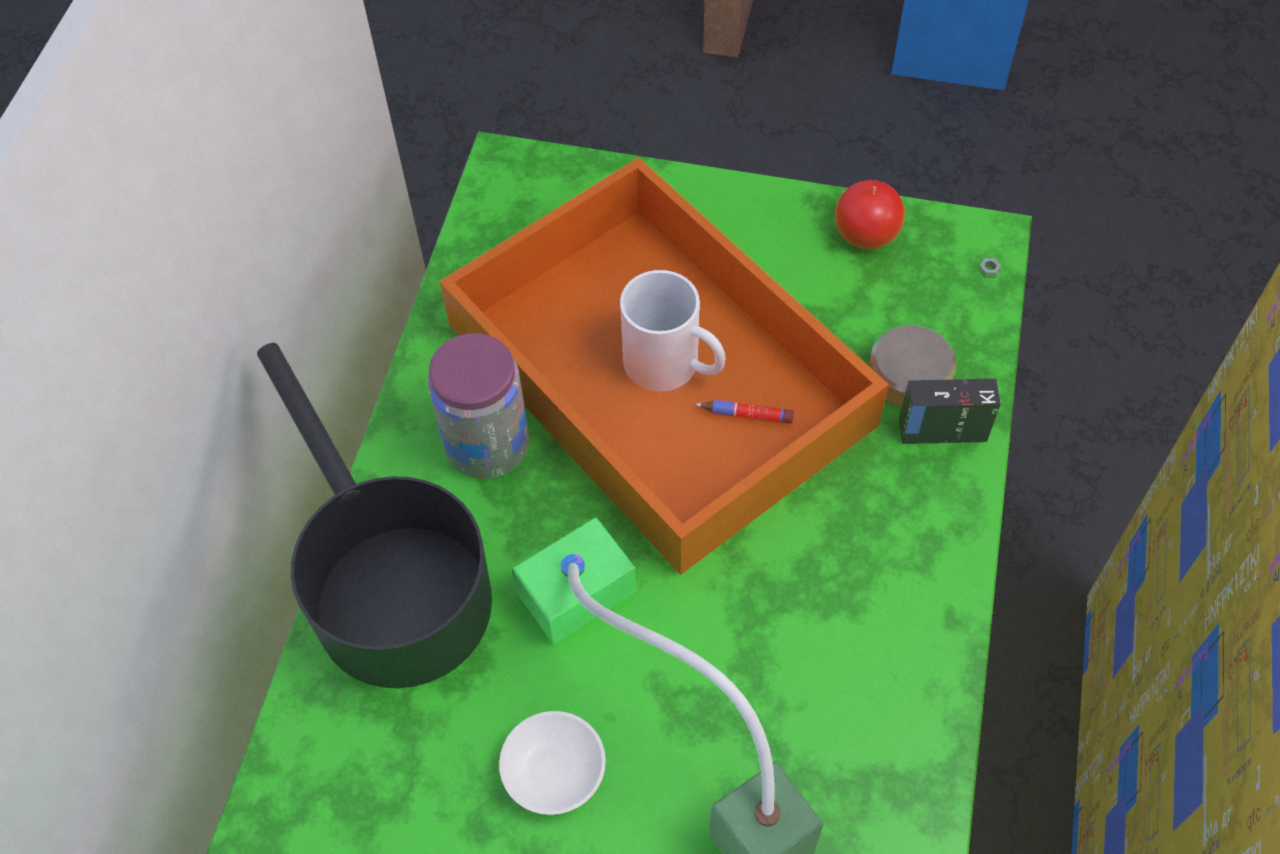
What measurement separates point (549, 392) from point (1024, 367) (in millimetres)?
1384

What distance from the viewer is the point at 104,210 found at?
1.09 m

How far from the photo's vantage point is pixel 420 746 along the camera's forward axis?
1.27m

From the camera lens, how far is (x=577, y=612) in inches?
51.03

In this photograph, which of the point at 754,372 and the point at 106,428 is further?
the point at 754,372

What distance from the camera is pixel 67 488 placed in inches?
43.77

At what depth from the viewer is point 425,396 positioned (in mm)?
1466

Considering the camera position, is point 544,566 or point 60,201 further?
point 544,566

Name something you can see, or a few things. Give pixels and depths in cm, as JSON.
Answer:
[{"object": "can", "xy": [911, 358], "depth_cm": 143.8}, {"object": "jar", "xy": [478, 405], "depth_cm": 130.2}]

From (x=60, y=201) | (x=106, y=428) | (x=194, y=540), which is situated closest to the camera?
(x=60, y=201)

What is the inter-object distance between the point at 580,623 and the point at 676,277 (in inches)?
13.93

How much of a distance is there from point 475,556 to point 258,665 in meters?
0.37

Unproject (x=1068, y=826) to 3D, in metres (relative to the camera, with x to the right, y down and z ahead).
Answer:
(0.628, 0.585, 2.100)

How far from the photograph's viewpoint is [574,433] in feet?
4.50

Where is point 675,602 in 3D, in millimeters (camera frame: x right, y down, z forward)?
(33, 164, 1340)

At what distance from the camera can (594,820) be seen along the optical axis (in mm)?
1233

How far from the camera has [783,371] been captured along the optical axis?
1471 millimetres

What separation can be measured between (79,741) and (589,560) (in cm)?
45.9
